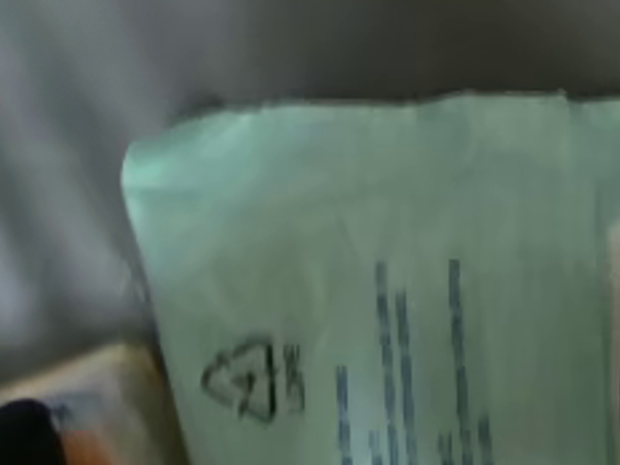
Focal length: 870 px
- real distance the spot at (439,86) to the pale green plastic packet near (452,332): 3 centimetres
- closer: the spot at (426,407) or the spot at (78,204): the spot at (426,407)
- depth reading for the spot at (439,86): 10 centimetres
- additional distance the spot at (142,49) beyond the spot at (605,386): 2 centimetres
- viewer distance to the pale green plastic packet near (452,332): 9 centimetres
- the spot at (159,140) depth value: 11 centimetres
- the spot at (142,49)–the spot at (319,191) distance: 3 centimetres
